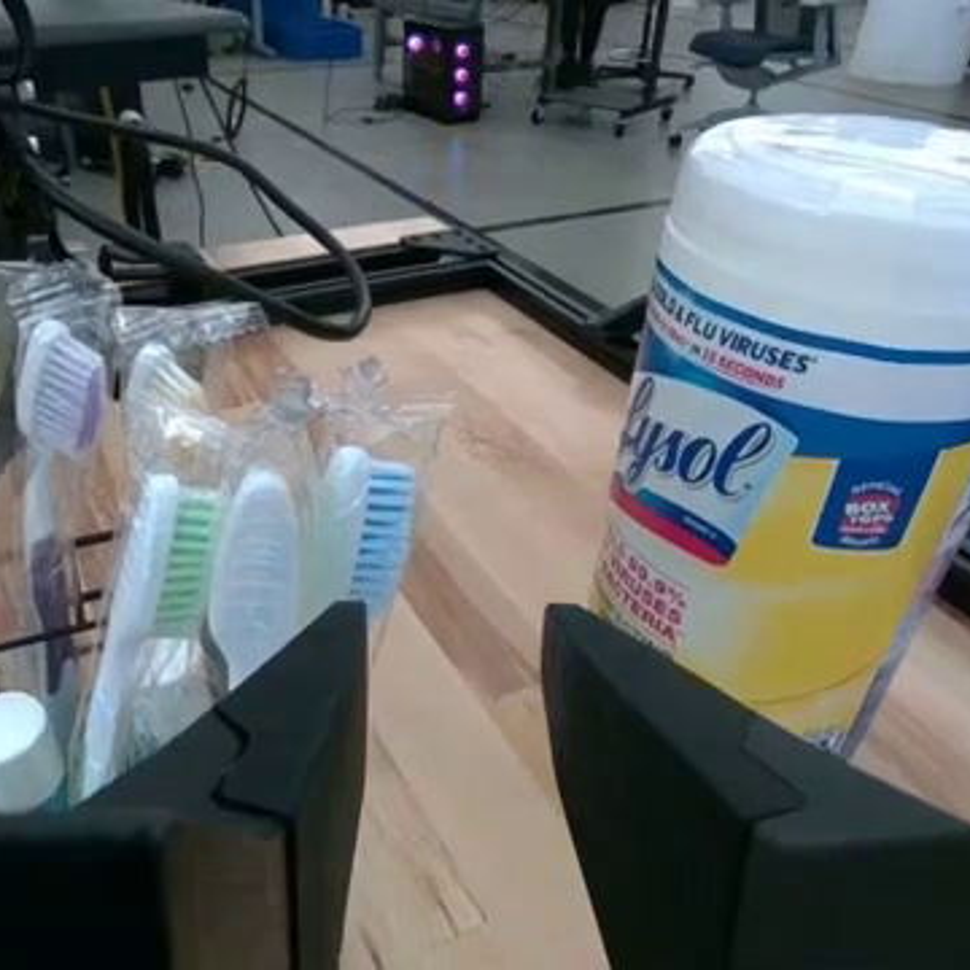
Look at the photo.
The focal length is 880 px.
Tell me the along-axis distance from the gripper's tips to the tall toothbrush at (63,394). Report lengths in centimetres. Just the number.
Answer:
8.9
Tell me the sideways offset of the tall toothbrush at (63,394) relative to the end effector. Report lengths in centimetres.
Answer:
7.8 to the left
